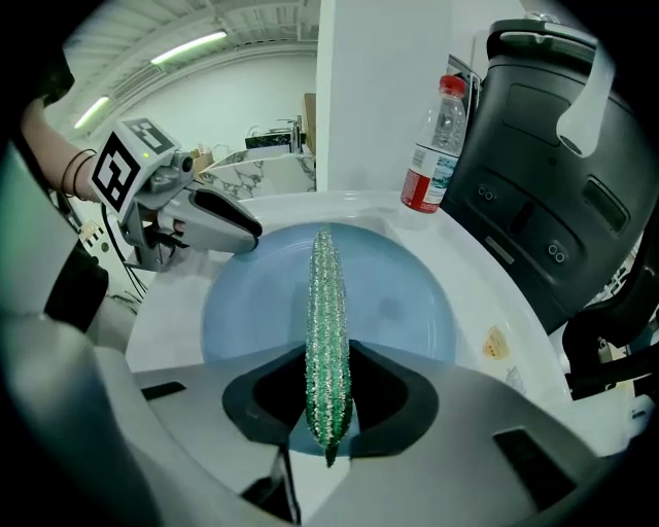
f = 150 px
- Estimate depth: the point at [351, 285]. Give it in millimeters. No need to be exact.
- roughly 188 millimetres
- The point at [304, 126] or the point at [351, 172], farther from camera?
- the point at [304, 126]
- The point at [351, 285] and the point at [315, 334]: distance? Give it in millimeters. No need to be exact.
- roughly 116 millimetres
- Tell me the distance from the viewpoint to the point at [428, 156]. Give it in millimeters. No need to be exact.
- roughly 157 millimetres
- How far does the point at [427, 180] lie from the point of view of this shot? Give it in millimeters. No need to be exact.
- roughly 176 millimetres
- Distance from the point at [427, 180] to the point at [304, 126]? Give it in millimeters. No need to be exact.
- roughly 1402 millimetres
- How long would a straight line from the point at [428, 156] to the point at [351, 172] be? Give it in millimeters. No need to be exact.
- roughly 183 millimetres
